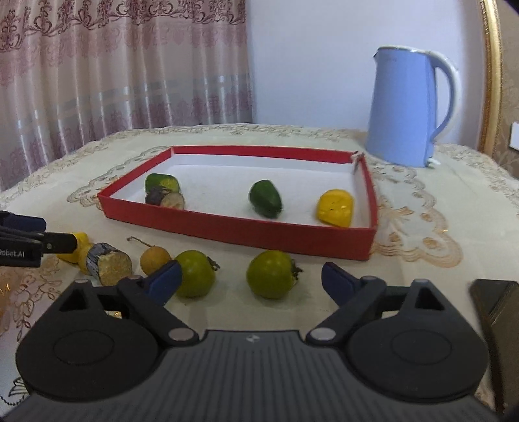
Operator: Tell me how wide the green round fruit is. Reply in plain English.
Robot: The width of the green round fruit is 1.3 inches.
Operator: Next, the distance between the blue kettle at column 405, row 109 and the green round fruit at column 271, row 275. Reply in plain English.
Robot: Measured point to point, the blue kettle and the green round fruit are 15.6 inches apart.
Operator: The blue kettle and the green round fruit: which of them is farther from the lens? Reply in plain English.
Robot: Of the two, the blue kettle and the green round fruit, the farther is the blue kettle.
